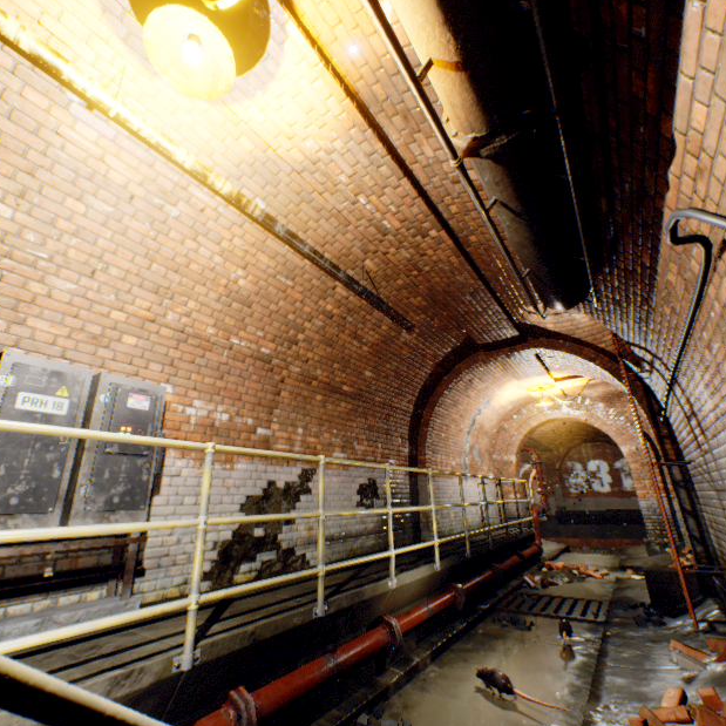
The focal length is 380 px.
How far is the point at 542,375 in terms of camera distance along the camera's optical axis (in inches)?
387

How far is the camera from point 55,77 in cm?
256

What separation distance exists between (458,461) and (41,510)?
9.28m

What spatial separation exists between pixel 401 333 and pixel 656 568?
5.39 m

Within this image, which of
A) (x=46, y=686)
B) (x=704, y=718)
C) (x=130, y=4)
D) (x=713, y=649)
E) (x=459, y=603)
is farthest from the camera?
(x=459, y=603)

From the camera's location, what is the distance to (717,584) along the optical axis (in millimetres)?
4931

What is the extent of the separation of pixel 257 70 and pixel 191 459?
11.7 feet

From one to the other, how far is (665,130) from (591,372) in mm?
7870

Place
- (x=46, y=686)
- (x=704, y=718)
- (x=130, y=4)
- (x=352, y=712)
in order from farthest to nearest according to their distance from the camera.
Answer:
(x=352, y=712)
(x=704, y=718)
(x=130, y=4)
(x=46, y=686)

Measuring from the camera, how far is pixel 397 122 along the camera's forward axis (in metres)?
3.19

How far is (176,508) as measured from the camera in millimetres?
3782

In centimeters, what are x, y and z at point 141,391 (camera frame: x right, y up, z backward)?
(-204, -26, -343)

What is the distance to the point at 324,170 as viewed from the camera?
3.53 m

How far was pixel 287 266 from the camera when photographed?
4.52 m

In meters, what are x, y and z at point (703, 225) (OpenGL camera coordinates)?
(1.84, 0.74, -2.06)

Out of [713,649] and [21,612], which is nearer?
[21,612]

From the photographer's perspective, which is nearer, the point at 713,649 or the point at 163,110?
the point at 163,110

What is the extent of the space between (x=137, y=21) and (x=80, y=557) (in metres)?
3.95

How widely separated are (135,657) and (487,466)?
1175cm

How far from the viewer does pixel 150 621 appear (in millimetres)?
2849

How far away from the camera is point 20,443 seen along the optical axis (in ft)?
8.70

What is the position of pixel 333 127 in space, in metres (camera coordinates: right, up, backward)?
(-0.24, 1.96, -3.12)

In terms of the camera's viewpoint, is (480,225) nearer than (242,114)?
No
